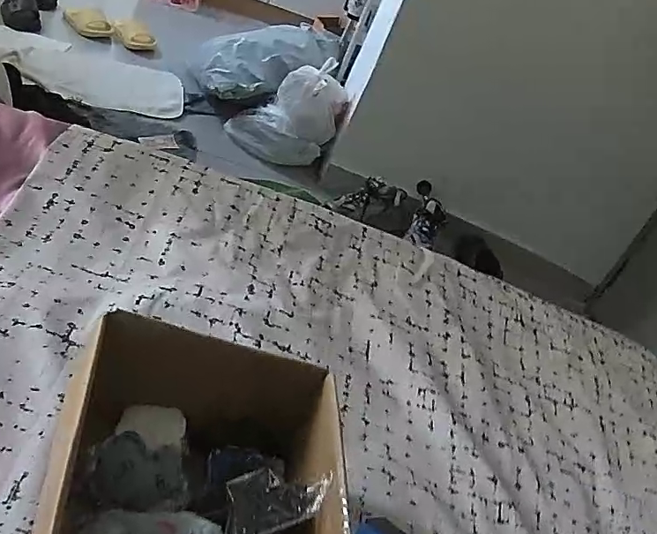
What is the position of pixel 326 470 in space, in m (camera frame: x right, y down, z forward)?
(0.001, 0.114, 0.361)

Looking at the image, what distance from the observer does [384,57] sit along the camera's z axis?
4.997 ft

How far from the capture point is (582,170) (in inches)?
65.49

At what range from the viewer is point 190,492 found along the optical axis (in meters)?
0.383

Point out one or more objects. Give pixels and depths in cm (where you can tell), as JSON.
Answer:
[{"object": "open cardboard box", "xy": [322, 451], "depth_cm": 37.7}, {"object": "patterned cover", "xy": [445, 327], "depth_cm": 67.2}, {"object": "grey plush", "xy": [137, 470], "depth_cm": 35.6}, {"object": "crinkly clear bag", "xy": [272, 500]}]

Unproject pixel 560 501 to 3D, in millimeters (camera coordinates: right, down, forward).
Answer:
(224, 203, 554)

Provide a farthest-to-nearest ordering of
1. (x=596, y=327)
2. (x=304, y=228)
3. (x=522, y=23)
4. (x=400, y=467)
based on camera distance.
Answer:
(x=522, y=23)
(x=596, y=327)
(x=304, y=228)
(x=400, y=467)

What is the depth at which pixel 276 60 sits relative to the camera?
1.691 m

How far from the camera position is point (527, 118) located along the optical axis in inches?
62.61

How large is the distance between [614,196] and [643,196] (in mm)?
92

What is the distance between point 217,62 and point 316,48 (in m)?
0.270

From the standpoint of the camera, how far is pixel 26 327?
45.1 centimetres

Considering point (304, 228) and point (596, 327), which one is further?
point (596, 327)

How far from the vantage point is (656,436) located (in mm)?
683

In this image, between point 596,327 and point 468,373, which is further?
point 596,327

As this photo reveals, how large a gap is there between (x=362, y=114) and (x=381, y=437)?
1205mm

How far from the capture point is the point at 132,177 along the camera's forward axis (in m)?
0.649

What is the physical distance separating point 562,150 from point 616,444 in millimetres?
1142
